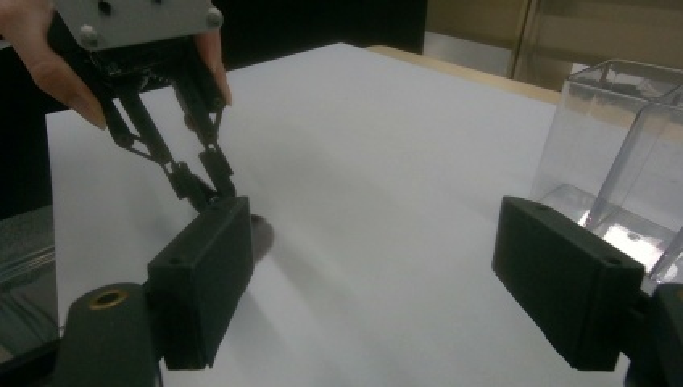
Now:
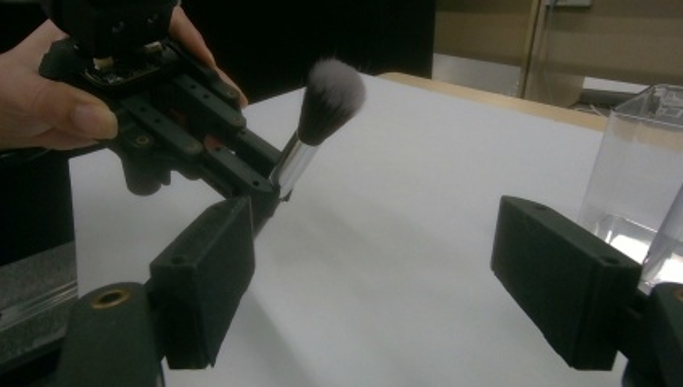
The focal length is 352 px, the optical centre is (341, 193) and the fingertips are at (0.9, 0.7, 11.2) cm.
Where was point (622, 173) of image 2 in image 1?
[574, 142]
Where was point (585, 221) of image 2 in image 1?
[539, 189]
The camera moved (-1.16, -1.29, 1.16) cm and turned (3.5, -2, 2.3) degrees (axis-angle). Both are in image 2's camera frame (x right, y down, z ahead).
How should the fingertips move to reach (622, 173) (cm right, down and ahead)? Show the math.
In image 1: (574, 142)
Lens distortion: small
Corrected for the turn = (574, 142) rotated by (-3.5, 2, -2.3) degrees = (588, 153)
Disparity in x = 588 - 622 = -34 px
Pixels from centre = 588 - 341 = 247 px
Depth = (focal length × move right - pixels from centre × move ahead) / disparity = (352 × (-1.16) - 247 × 1.16) / (-34) = (-408.32 - 286.52) / (-34) = -694.84 / (-34) = 20.4 cm
Right of the camera ≈ 16.5 cm
Down from the camera ≈ -1.2 cm
Offset = (right, down, depth) - fingertips = (16.5, -1.2, 20.4) - (0.9, 0.7, 11.2) = (15.6, -1.9, 9.2) cm
Between the fingers? no
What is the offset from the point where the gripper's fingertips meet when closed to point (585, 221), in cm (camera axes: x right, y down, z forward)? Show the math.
In image 1: (539, 189)
Lens distortion: small
Corrected for the turn = (539, 189) rotated by (-3.5, 2, -2.3) degrees = (556, 202)
Disparity in x = 556 - 585 = -29 px
Pixels from centre = 556 - 341 = 215 px
Depth = (focal length × move right - pixels from centre × move ahead) / disparity = (352 × (-1.16) - 215 × 1.16) / (-29) = (-408.32 - 249.4) / (-29) = -657.72 / (-29) = 22.7 cm
Right of the camera ≈ 15.9 cm
Down from the camera ≈ 1.8 cm
Offset = (right, down, depth) - fingertips = (15.9, 1.8, 22.7) - (0.9, 0.7, 11.2) = (15.0, 1.1, 11.5) cm
Between the fingers? no
